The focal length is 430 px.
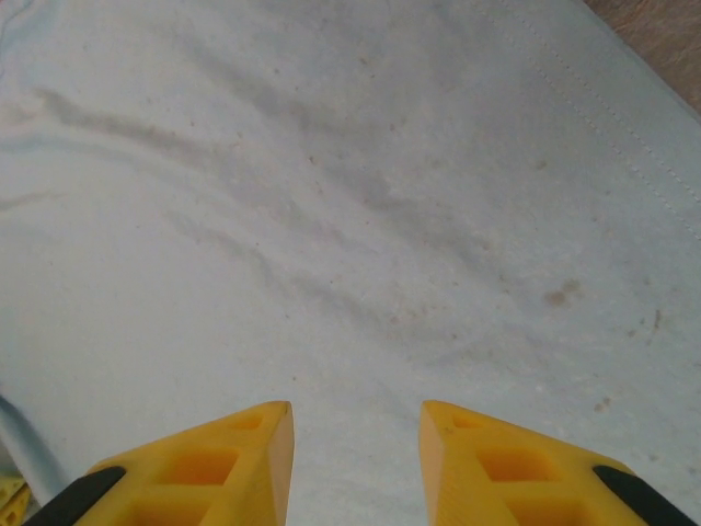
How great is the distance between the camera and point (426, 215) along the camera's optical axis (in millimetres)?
173

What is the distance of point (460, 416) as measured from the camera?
8.1cm

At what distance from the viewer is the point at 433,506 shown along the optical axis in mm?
81

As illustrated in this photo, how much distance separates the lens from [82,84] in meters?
0.259

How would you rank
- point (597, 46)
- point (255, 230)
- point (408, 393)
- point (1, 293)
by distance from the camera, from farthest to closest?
1. point (1, 293)
2. point (255, 230)
3. point (408, 393)
4. point (597, 46)

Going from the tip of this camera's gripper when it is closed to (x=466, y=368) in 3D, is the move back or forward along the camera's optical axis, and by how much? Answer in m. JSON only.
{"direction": "forward", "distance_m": 0.084}

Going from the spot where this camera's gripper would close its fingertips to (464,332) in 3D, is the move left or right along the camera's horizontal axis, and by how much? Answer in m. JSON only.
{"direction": "right", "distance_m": 0.044}

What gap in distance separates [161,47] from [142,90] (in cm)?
2.7

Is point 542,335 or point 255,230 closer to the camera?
point 542,335

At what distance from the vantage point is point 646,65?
130mm

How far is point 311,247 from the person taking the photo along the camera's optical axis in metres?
0.202

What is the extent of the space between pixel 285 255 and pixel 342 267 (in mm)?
32

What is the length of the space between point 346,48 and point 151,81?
12.1 centimetres

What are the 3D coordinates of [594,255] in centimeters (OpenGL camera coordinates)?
(8.3, 0.1, -14.7)

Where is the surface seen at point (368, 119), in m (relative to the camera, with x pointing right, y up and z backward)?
(0.006, 0.057, -0.176)

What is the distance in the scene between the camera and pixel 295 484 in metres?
0.239

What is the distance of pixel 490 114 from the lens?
0.154 meters

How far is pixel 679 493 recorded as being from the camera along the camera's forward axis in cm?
14.9

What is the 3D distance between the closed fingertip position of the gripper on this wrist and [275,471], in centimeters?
2.3

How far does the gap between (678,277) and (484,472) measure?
4.58 inches

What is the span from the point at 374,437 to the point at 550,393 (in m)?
0.086

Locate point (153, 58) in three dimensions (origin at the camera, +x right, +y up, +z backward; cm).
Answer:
(-10.7, 10.7, -22.6)

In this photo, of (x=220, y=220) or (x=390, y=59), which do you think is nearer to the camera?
(x=390, y=59)

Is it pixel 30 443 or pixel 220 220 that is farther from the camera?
pixel 30 443

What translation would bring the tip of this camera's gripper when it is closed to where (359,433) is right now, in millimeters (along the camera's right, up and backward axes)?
(2, -50, -117)

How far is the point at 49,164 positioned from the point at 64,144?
25mm

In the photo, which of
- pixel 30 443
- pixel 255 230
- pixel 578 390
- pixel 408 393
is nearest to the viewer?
pixel 578 390
